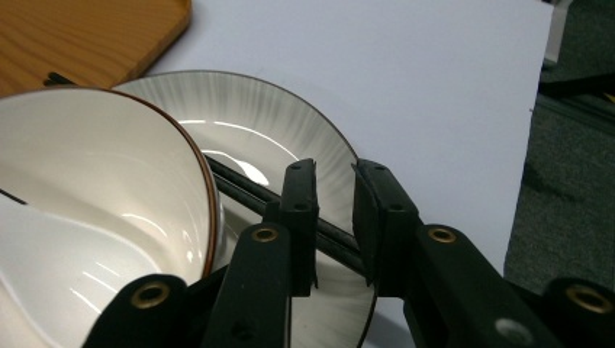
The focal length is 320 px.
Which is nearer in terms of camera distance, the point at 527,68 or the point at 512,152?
the point at 512,152

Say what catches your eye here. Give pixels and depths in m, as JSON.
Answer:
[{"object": "plate", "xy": [290, 141], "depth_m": 0.170}, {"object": "white spoon", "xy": [44, 239], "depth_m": 0.117}, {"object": "chopsticks", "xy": [240, 190], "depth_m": 0.149}, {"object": "bowl", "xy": [102, 174], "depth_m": 0.130}]

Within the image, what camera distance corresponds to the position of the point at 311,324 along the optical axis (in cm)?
13.2

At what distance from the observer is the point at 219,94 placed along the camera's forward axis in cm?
17.4

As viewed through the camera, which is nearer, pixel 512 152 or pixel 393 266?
pixel 393 266

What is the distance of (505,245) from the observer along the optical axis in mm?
165

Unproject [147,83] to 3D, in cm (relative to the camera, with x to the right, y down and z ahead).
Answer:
(-8.5, -4.8, 16.8)

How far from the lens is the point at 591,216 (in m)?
0.89

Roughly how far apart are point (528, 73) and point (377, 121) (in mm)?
121

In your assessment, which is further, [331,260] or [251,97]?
[251,97]

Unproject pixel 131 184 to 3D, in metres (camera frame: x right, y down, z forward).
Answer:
(-0.075, 0.005, 0.134)

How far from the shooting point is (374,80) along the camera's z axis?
0.700ft

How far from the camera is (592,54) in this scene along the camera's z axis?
3.729ft

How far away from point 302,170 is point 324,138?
64 mm

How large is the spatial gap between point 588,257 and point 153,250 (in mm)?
1096

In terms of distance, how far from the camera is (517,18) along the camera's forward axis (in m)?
0.25

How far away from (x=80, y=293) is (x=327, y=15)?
23.1cm

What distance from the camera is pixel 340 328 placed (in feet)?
0.40
